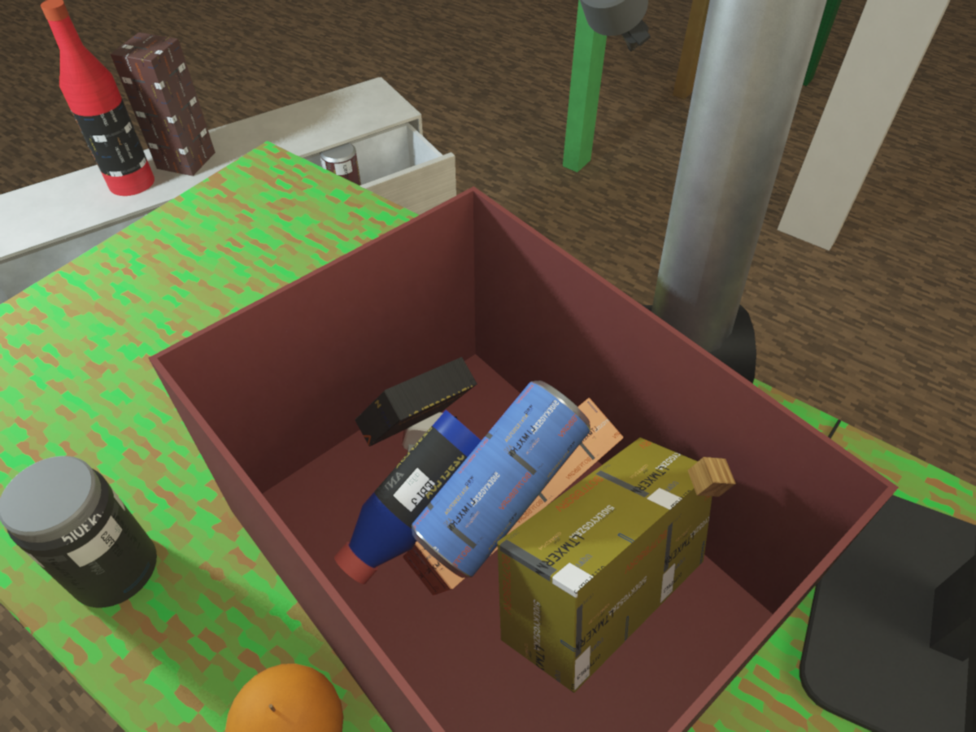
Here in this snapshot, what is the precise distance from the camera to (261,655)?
0.60 metres

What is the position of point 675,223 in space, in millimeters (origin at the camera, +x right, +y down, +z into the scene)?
(145, -110, 565)

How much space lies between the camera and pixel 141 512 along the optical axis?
26.70 inches

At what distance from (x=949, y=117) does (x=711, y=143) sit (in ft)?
8.90

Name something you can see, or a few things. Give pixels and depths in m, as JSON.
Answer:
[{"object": "box", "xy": [415, 401], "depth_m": 0.598}, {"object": "cube", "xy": [711, 477], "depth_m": 0.500}]

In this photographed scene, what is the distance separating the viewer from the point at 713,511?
23.82 inches

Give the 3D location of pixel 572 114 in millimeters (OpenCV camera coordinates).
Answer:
(262, -783, 2271)

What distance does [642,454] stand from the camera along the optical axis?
1.819 ft

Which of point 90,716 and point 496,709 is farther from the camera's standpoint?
point 90,716

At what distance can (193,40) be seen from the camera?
117.38 inches

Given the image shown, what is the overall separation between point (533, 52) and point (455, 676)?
110.03 inches

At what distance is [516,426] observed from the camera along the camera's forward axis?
47.8cm

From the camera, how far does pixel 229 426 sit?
1.977 feet

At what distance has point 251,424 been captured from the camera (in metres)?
0.62

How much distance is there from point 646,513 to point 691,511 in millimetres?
52

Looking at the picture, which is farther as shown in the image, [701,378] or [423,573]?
[423,573]

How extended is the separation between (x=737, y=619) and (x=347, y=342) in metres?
0.41
